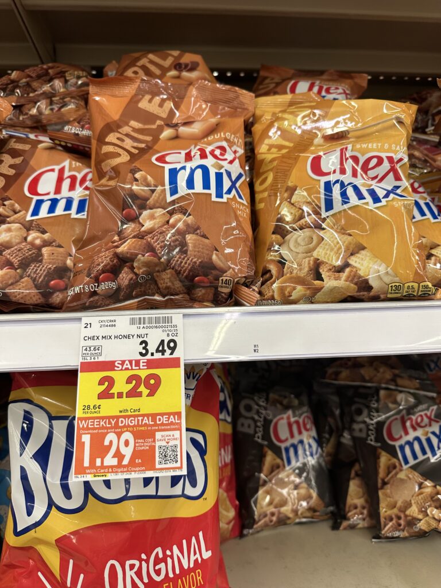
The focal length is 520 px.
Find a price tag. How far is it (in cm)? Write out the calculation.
Position in the image: (130, 398)
Edges: (125, 476), (137, 314)
Size in the image = √((137 − 125)² + (476 − 314)²) = 162 px
Physical size ≈ 12.6 cm
Distance from the camera = focal length × physical size ÷ size in the image = 520 × 12.6 ÷ 162 = 40.4 cm
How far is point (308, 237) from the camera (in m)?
0.499
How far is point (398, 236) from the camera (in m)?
0.496
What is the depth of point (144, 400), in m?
0.406
